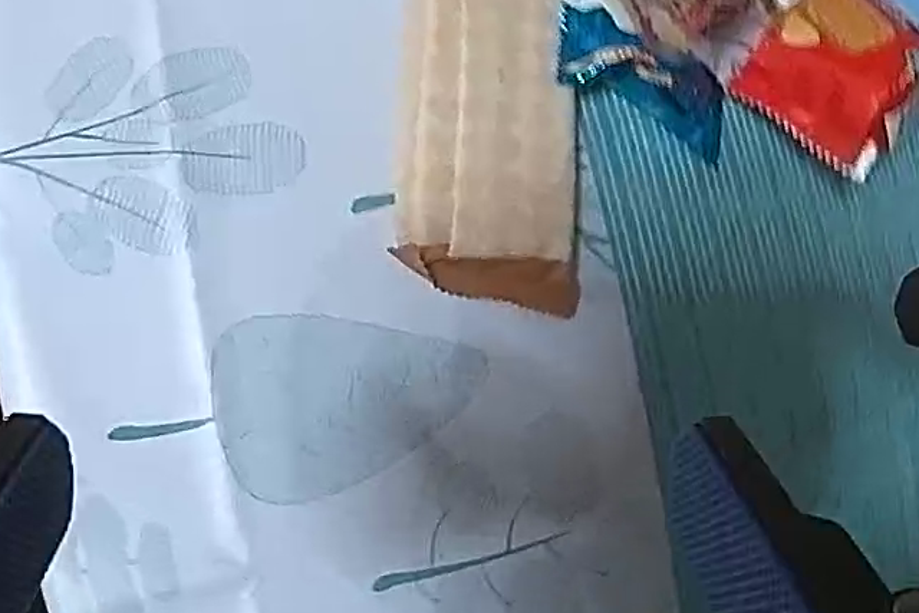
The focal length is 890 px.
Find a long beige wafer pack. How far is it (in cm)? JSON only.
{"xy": [490, 121], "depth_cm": 28.6}
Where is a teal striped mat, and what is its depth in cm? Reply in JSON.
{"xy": [842, 315], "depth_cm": 30.9}
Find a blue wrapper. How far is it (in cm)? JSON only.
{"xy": [633, 71], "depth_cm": 29.3}
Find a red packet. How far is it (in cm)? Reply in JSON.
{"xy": [834, 71], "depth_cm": 28.0}
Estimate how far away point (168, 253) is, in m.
0.274
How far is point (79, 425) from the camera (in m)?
0.257
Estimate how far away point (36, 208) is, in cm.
27.0
